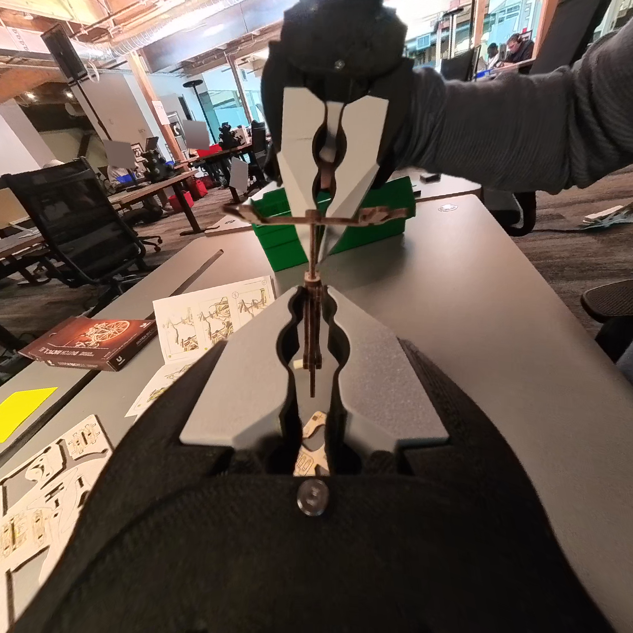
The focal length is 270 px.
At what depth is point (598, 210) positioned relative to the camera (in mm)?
1753

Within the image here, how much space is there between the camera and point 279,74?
15.6 centimetres

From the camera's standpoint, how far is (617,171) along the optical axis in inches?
83.81

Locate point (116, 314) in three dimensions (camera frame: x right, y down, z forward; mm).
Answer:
(-391, -5, 519)

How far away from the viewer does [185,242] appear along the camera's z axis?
3.32m

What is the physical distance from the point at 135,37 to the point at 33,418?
24.332 feet

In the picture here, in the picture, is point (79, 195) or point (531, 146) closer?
point (531, 146)

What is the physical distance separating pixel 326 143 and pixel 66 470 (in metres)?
0.38

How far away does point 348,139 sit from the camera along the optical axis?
0.15 m

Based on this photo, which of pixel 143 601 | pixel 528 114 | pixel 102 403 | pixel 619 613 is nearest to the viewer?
pixel 143 601

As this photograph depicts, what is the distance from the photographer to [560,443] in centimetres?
18.7

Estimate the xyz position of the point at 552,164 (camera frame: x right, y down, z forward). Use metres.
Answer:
(0.232, -0.150, 0.262)

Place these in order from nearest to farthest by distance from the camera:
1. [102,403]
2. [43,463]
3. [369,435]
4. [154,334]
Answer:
1. [369,435]
2. [43,463]
3. [102,403]
4. [154,334]

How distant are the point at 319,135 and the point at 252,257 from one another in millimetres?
452

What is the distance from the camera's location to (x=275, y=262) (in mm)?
493

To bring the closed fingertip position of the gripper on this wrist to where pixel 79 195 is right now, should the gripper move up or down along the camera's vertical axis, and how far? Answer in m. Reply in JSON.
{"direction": "up", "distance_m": 0.729}

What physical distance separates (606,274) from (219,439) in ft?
6.18

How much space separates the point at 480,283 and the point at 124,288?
7.938ft

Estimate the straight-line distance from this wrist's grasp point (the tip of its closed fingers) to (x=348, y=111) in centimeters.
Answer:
10.6

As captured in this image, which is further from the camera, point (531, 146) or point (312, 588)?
point (531, 146)

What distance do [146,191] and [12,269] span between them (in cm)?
130.3

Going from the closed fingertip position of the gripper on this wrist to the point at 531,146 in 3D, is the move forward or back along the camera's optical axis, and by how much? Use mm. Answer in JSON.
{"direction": "forward", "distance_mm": 101}

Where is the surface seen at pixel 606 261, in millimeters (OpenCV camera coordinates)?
(1474, -281, 1350)

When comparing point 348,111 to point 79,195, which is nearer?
point 348,111

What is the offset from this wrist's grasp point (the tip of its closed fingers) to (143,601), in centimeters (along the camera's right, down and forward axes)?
(-2.5, 5.7, -11.3)

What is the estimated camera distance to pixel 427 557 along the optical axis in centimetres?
4.3

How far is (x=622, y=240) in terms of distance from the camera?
1.46 metres
